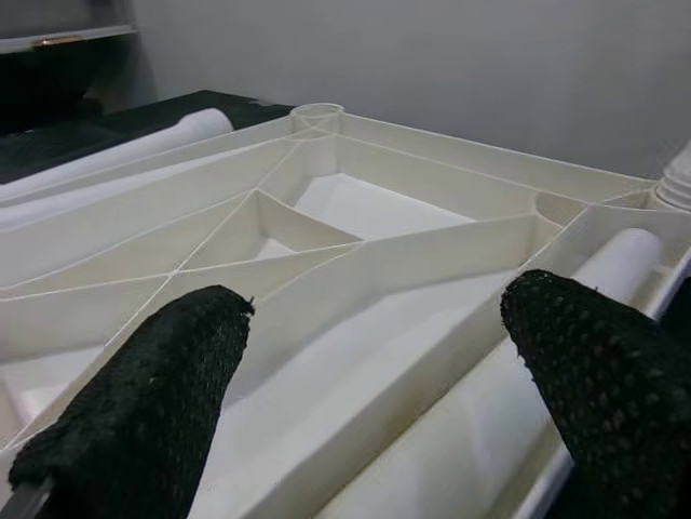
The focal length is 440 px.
Input: Estimate how far from the lens the spot at pixel [545, 336] is.
Output: Estimated at 8.7cm.
Input: Estimate how far from the lens the spot at pixel [61, 168] is.
Output: Estimated at 35.3cm.
Input: Estimate how far from the lens the spot at pixel [185, 344] is.
Output: Estimated at 7.2cm.
Input: Estimate how far from the lens the spot at pixel [309, 366] is.
Output: Estimated at 19.1cm.
Input: Estimate how far from the lens the spot at pixel [309, 218] is.
Output: Estimated at 26.8cm.
